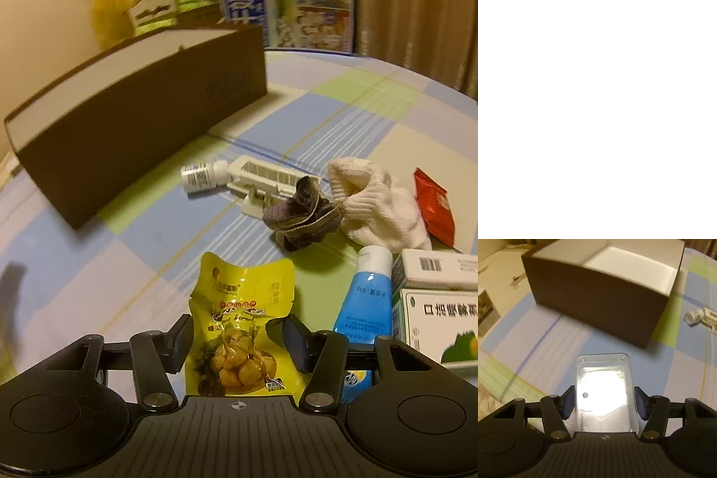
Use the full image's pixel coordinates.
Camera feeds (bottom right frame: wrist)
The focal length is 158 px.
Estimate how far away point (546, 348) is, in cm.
24.8
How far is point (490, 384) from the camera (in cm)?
20.6
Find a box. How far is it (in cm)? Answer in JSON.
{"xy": [601, 286], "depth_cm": 19.3}
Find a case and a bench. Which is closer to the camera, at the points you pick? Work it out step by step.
Case: at (603, 392), depth ≈ 12.4 cm
Bench: at (558, 344), depth ≈ 25.3 cm
Depths: 12.4 < 25.3
Closer: case
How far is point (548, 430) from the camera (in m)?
0.061
